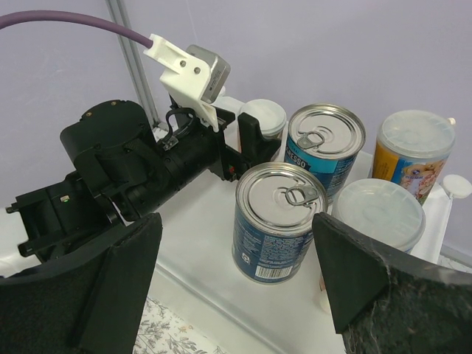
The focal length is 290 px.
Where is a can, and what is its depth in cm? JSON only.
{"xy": [279, 197], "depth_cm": 27.2}
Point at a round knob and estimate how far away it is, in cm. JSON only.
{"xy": [456, 186], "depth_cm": 38.1}
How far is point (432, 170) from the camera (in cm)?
26.5
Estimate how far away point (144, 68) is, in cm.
80.8
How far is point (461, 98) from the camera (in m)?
0.45
